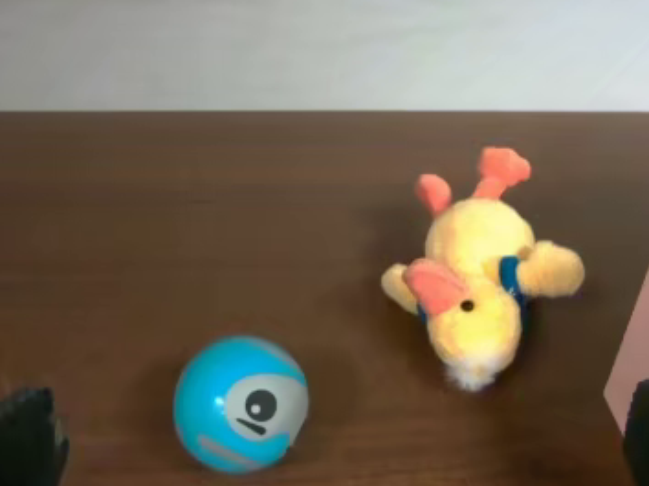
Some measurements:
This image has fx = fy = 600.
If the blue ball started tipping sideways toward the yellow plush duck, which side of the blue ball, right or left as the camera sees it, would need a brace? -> right
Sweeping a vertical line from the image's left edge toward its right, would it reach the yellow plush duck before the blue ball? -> no
